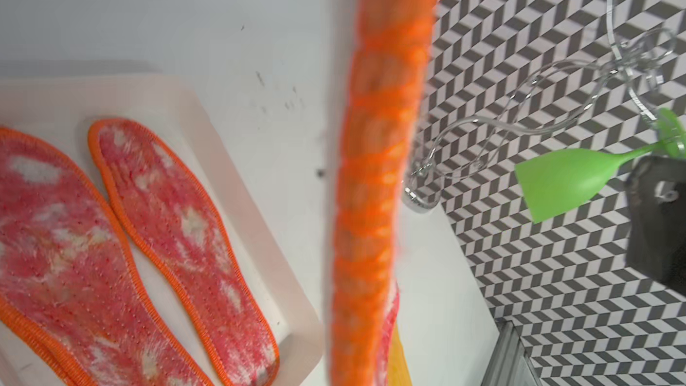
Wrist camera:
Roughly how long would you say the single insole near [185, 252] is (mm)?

About 254 millimeters, I think.

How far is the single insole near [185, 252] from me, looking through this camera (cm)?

It's roughly 27.8 centimeters from the lens.

